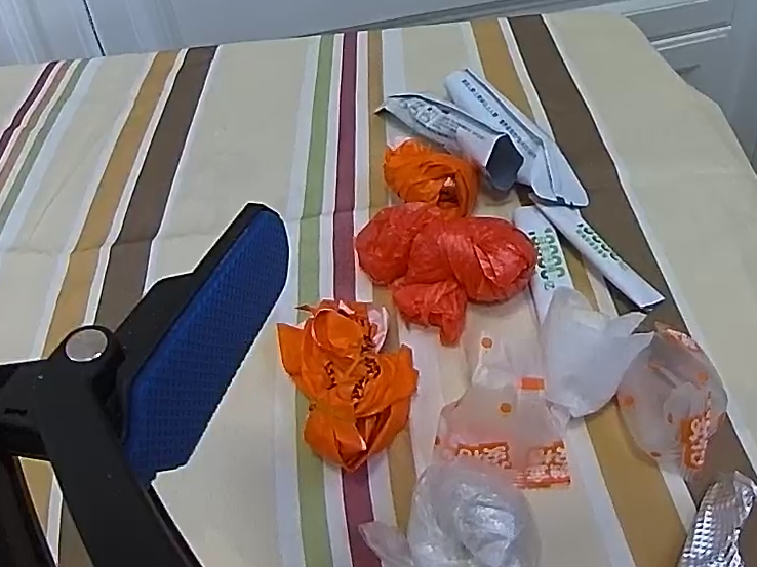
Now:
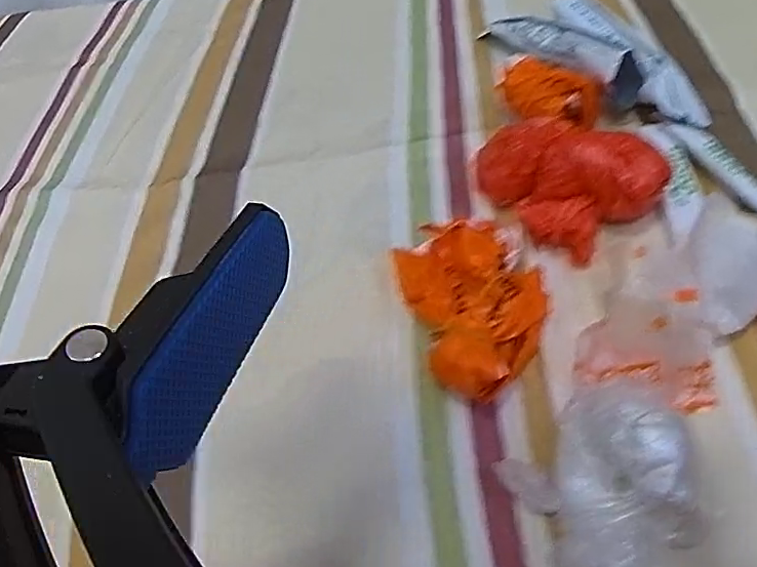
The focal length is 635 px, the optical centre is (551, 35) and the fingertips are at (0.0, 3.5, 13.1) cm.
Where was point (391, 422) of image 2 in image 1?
[273, 483]
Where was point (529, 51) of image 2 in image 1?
[415, 131]
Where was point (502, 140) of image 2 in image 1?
[379, 223]
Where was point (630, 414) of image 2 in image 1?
[468, 493]
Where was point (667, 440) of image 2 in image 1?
[499, 519]
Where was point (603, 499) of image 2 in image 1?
[447, 565]
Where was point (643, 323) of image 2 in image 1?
[491, 408]
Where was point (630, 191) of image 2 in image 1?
[491, 277]
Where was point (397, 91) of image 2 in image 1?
[296, 166]
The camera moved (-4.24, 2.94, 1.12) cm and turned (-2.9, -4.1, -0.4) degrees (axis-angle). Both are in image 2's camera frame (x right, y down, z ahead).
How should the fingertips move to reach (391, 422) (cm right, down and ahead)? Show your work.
In image 1: (273, 483)
Lens distortion: too large to triangulate
Depth by eye ≈ 20.7 cm
Right of the camera ≈ -6.2 cm
Down from the camera ≈ 15.0 cm
From the fingertips = (right, down, depth) − fingertips = (-6.2, 15.0, 20.7) − (0.0, 3.5, 13.1) = (-6.2, 11.5, 7.6) cm
If I closed now, would that point be between the fingertips? no
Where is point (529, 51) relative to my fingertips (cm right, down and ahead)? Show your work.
In image 1: (415, 131)
Lens distortion: small
Without the rotation = (415, 131) rotated by (2.9, 4.1, 0.4) degrees = (462, 97)
Disparity in x = 462 − 529 = -67 px
Pixels from centre = 462 − 551 = -89 px
Depth = (focal length × move right − pixels from centre × move ahead) / disparity = (635 × (-4.24) − (-89) × 1.12) / (-67) = (-2692.4 − (-99.68)) / (-67) = -2592.72 / (-67) = 38.7 cm
Right of the camera = (x − centre x) × depth / focal length = (529 − 551) × 38.7 / 635 = -1.3 cm
Down from the camera = (y − centre y) × depth / focal length = (51 − 35) × 38.7 / 635 = 1.0 cm
From the fingertips = (right, down, depth) − fingertips = (-1.3, 1.0, 38.7) − (0.0, 3.5, 13.1) = (-1.3, -2.5, 25.6) cm
If I closed now, would that point be between the fingertips? no
